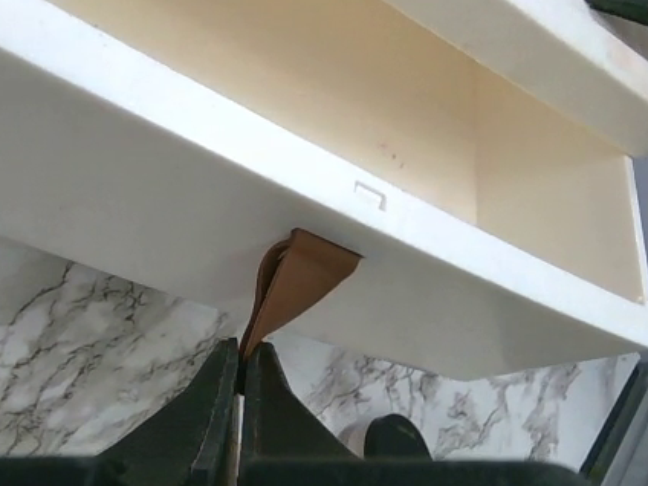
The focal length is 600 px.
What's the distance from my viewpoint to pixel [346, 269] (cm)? Estimated at 14.6 cm.
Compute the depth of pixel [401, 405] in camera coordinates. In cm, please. 42.9 cm or so.
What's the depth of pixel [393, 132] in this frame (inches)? It's 10.0 in away.
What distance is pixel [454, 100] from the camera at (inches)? 11.0 in or so.
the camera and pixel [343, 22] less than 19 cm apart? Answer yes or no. no
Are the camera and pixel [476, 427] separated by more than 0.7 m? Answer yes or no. no
